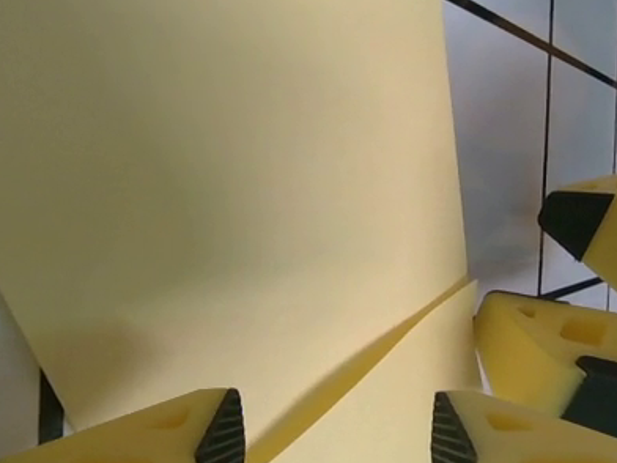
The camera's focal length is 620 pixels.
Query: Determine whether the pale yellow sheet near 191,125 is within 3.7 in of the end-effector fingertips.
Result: yep
